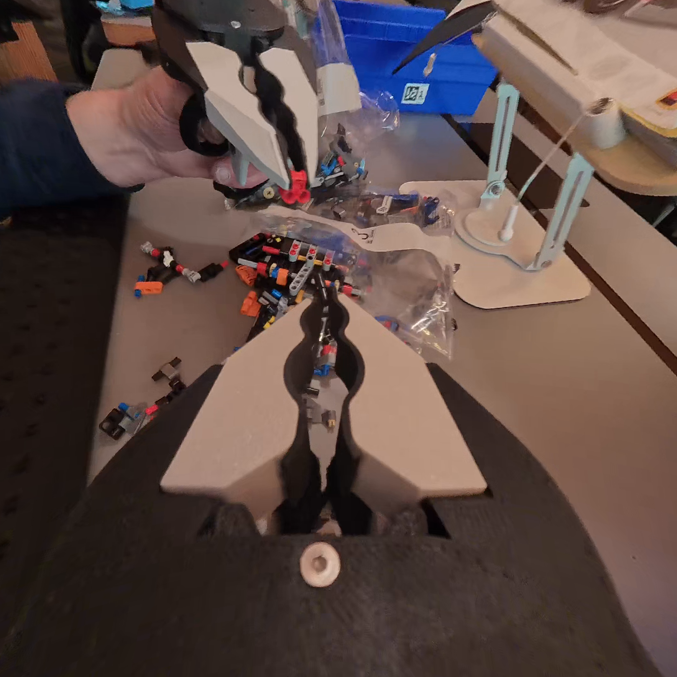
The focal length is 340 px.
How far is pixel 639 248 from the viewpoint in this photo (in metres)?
0.458

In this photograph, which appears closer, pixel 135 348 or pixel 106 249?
pixel 135 348

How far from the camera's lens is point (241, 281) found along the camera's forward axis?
32.6cm

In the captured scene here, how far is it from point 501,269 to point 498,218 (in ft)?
0.280

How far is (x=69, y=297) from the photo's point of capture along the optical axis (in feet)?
0.854

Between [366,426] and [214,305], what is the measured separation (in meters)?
0.263

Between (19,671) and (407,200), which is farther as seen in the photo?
(407,200)

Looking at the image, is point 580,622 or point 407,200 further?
point 407,200

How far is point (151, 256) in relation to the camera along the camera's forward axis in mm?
327

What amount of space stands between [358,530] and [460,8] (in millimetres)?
588

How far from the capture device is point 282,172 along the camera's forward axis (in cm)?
16.6

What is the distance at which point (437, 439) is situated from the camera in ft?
0.245

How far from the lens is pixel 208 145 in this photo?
20.5cm

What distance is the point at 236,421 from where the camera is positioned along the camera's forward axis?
0.076 meters

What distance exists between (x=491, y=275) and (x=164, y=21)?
34.9 centimetres

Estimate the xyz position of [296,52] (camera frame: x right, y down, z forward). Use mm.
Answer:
(-26, -177, 204)

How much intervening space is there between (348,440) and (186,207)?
39.0cm

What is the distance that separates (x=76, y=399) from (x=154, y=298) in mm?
110

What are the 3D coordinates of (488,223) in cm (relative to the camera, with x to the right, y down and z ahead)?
(18.4, -14.2, 42.1)

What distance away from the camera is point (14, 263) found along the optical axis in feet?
0.894

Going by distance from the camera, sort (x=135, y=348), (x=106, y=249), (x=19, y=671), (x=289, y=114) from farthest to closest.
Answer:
(x=106, y=249)
(x=135, y=348)
(x=289, y=114)
(x=19, y=671)

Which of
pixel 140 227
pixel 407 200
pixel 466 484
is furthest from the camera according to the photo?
pixel 407 200

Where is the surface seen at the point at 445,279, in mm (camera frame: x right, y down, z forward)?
(99, -55, 317)
